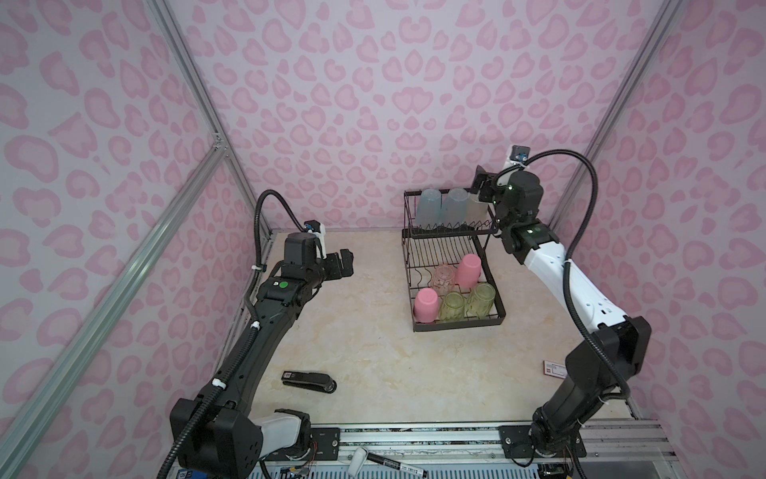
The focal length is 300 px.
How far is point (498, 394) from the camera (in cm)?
83.3
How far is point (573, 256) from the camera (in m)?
1.145
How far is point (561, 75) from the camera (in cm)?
83.5
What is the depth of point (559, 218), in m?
1.195
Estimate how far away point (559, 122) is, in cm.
93.5
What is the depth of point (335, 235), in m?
1.214
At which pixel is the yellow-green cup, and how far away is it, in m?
(478, 211), 0.950 m
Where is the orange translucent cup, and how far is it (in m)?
(444, 275), 1.017 m
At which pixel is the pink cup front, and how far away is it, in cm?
(427, 300), 87.6 cm
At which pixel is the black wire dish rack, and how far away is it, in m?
(451, 274), 1.039 m
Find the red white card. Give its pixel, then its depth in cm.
(559, 371), 85.8 cm
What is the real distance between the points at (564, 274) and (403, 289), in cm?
59.9
